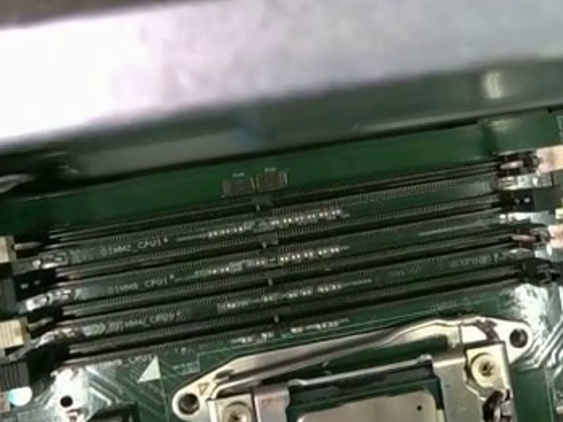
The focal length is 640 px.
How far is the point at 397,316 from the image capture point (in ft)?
0.580

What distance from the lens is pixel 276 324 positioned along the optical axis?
17.8cm

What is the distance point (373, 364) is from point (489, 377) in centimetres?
3.3

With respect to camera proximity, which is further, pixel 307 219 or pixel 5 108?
pixel 307 219

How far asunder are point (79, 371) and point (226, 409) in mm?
41

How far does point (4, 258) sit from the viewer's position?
6.33 inches

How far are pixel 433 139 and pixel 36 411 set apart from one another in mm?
131

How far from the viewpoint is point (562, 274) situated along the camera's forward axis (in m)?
0.162

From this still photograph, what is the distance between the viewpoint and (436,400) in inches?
6.79

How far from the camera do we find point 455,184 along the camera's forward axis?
0.575 feet

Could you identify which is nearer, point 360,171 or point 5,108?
point 5,108

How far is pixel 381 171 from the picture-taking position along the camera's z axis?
0.177m

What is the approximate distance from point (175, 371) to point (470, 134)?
0.345ft

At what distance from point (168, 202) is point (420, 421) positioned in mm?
91

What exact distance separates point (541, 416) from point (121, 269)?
0.412 ft

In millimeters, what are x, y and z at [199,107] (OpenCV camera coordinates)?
(-4, -5, 30)

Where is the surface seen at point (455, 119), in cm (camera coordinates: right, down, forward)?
(4.9, -2.6, 17.4)

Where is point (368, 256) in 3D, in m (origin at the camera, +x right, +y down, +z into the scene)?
(0.024, 0.013, 0.176)

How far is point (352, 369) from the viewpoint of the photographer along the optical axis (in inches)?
6.91

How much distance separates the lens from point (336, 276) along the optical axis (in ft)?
0.580
